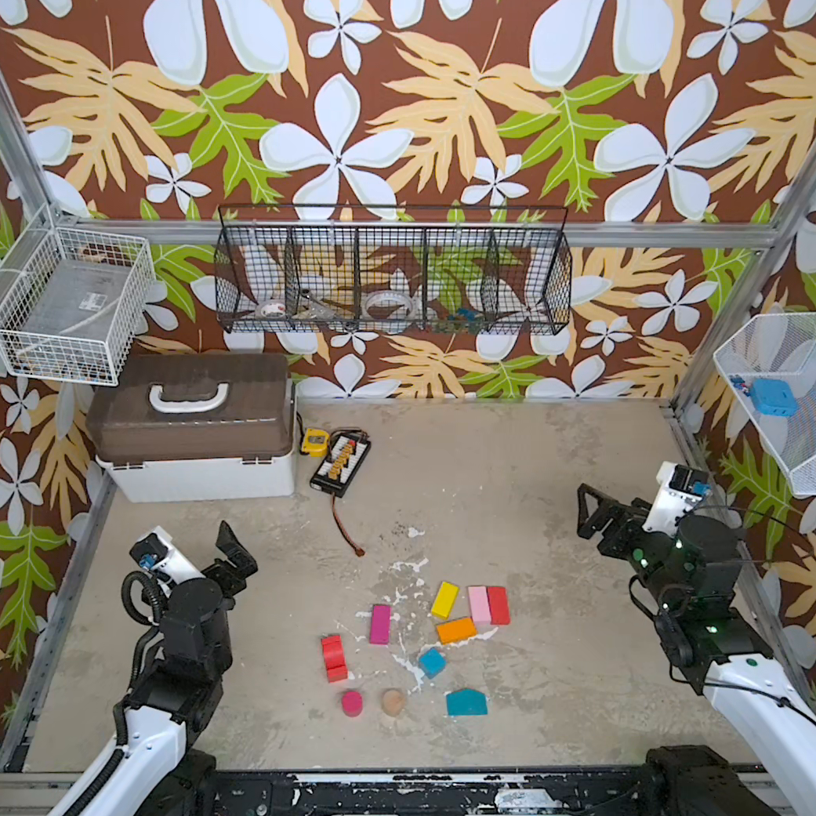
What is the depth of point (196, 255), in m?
1.001
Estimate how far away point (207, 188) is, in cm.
90.6
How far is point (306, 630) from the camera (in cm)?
91.5
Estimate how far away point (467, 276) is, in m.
0.996
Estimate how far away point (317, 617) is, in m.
0.928
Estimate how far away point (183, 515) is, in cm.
105.8
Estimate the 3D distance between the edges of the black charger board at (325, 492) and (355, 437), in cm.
13.1
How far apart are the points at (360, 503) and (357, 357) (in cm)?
31.1
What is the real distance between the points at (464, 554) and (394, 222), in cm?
57.3
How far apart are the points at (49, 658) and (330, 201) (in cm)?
87.1
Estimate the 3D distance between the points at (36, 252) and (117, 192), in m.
0.156
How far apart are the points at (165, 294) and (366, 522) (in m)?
0.562
